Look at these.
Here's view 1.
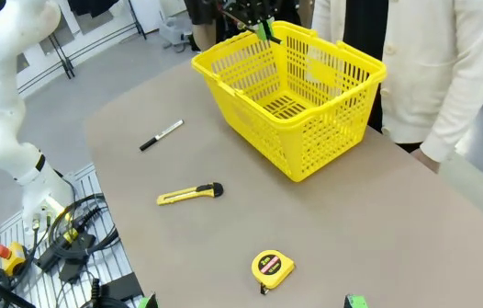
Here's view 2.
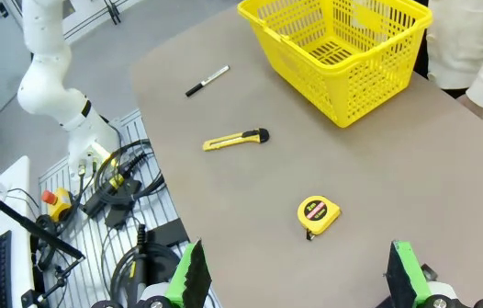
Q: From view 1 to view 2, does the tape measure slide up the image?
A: Yes.
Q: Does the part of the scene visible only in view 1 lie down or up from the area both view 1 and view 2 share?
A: Up.
